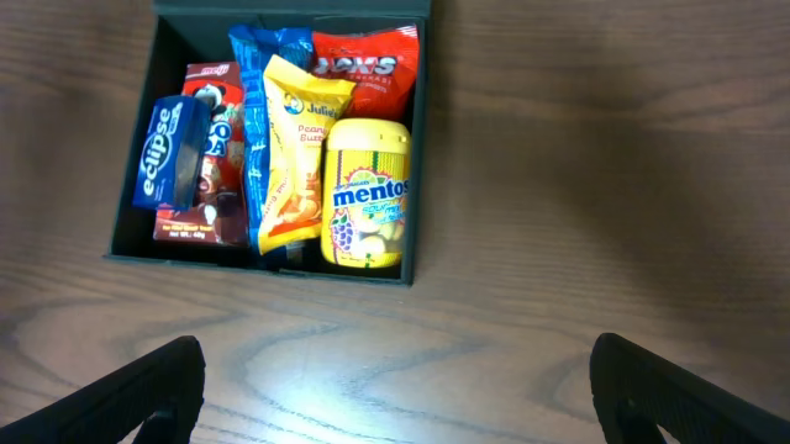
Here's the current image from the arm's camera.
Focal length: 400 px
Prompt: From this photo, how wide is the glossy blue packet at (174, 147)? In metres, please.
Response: Approximately 0.039 m.

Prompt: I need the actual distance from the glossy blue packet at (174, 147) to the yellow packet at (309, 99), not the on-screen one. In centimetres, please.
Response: Approximately 9.6 cm.

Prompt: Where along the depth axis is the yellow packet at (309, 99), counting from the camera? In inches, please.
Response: Approximately 9.8 in.

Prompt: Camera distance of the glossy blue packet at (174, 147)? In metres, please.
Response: Approximately 0.262 m.

